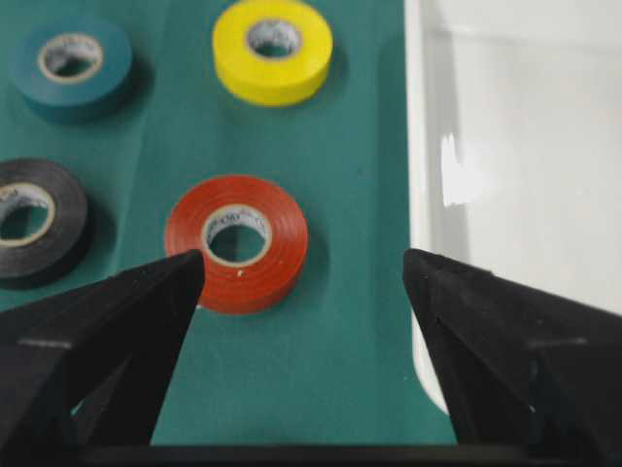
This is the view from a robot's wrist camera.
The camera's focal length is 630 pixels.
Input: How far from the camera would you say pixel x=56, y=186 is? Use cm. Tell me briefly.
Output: 33.5 cm.
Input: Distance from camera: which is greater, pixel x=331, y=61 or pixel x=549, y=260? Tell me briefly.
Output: Pixel x=331, y=61 is further.
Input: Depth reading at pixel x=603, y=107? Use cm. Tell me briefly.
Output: Roughly 40.5 cm from the viewpoint.
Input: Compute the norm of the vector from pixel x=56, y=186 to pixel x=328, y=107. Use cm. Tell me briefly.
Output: Around 16.6 cm, point to point.
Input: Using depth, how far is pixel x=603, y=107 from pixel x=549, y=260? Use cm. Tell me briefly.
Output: 12.3 cm
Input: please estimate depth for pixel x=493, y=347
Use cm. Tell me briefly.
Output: Looks like 10.2 cm.
